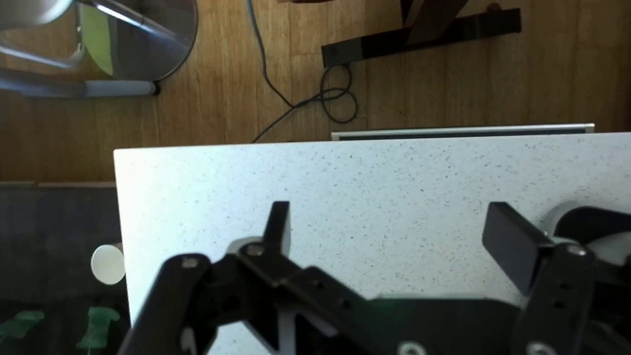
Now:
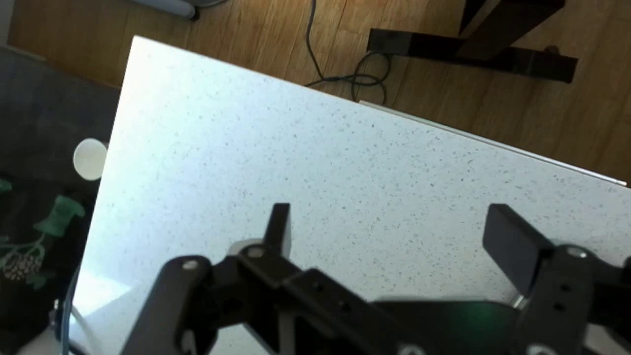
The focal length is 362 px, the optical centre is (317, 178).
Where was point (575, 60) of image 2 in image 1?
[517, 10]
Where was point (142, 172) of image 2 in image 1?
hidden
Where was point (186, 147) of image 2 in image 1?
[193, 232]
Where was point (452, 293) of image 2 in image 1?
[476, 280]
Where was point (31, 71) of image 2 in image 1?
[27, 199]
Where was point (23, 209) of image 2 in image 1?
[62, 329]
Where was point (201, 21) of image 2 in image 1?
[164, 93]
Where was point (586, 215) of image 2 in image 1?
[567, 170]
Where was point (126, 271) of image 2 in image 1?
out of view
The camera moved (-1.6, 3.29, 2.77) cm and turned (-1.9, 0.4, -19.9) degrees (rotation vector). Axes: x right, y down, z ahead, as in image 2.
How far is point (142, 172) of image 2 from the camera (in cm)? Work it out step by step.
In image 1: hidden, so can't triangulate
Estimated depth ≈ 45.5 cm
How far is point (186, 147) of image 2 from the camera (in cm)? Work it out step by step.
In image 1: (193, 232)
Lens distortion: small
Corrected for the turn = (193, 232) rotated by (1.9, -0.4, 19.9) degrees = (182, 174)
Shift in y = 174 - 147 = 27 px
Pixels from centre = 174 - 178 = -4 px
Depth = (focal length · move down - pixels from centre · move ahead) / shift = (362 · 3.29 - (-4) · 2.77) / 27 = (1190.98 - (-11.08)) / 27 = 1202.06 / 27 = 44.5 cm
